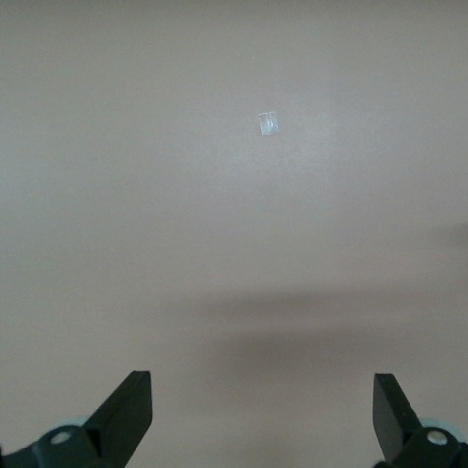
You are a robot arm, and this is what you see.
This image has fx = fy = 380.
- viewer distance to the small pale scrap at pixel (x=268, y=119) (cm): 53.4
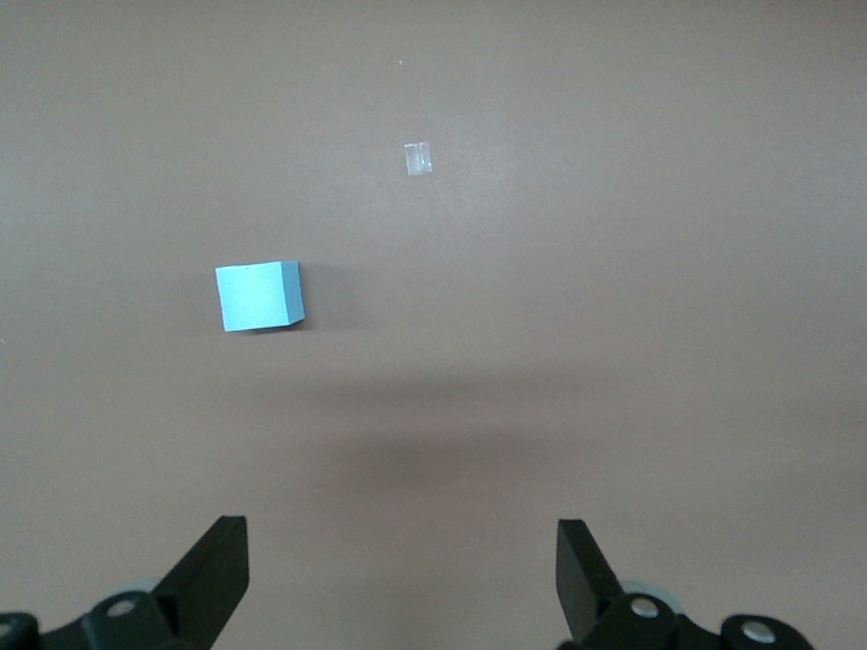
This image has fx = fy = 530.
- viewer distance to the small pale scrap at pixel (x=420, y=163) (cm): 51.9
